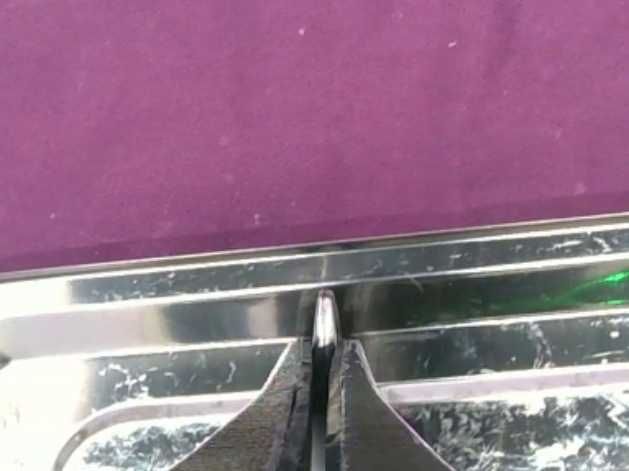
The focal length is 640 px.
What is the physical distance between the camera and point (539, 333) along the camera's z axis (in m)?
0.142

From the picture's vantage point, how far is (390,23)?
0.147m

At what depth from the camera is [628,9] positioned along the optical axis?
138 millimetres

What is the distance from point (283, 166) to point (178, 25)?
0.140 feet

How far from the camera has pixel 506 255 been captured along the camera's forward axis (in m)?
0.140

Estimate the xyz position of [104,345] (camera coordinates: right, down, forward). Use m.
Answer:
(-0.051, 0.027, 0.160)

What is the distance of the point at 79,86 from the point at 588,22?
0.398 feet

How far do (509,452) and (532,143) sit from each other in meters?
0.071

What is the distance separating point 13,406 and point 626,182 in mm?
157

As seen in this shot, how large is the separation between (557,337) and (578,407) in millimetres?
17

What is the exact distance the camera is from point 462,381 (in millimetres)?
145

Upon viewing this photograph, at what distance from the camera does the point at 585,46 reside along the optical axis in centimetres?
14.0

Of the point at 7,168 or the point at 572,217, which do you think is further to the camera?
the point at 7,168

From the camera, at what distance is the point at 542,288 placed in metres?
0.141

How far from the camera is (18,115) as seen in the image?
16.4cm

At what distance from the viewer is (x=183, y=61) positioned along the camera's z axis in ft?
0.513

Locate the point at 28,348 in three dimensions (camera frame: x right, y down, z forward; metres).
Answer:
(-0.070, 0.028, 0.163)

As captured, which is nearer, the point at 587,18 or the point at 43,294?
the point at 587,18

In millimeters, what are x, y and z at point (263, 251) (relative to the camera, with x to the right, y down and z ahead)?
(-12, 4, 150)

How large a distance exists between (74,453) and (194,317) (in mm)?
47
